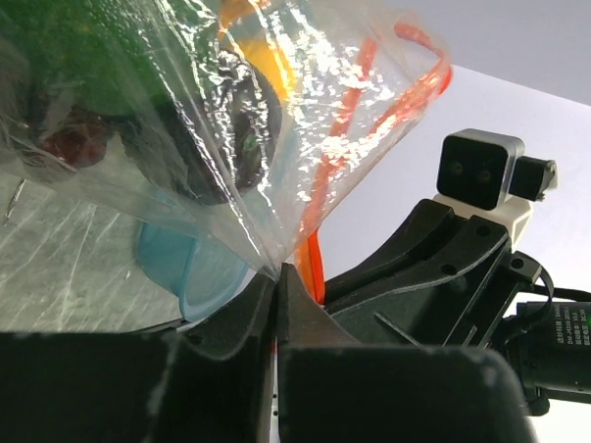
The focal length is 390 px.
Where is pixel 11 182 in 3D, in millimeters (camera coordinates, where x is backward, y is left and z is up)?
(-236, 177, 24)

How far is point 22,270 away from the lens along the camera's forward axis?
0.879ft

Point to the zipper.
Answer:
(341, 120)

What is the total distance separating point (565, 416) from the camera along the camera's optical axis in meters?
0.718

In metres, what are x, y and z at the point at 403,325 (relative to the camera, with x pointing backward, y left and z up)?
(-0.186, -0.052, -0.051)

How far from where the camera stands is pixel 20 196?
0.805 feet

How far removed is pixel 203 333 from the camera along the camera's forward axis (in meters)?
0.079

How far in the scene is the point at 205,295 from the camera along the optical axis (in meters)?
0.443

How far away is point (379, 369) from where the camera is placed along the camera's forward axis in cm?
3.2

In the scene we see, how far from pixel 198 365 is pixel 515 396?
3.1 cm

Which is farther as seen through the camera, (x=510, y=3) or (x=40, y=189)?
(x=510, y=3)

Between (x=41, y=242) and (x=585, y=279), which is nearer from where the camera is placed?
(x=41, y=242)

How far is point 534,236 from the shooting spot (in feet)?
2.647

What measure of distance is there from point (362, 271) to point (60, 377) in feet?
0.511

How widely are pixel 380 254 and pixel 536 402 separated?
0.574 ft

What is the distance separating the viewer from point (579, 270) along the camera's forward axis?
779 millimetres

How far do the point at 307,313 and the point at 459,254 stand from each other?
125 millimetres

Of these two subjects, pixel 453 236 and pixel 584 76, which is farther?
pixel 584 76
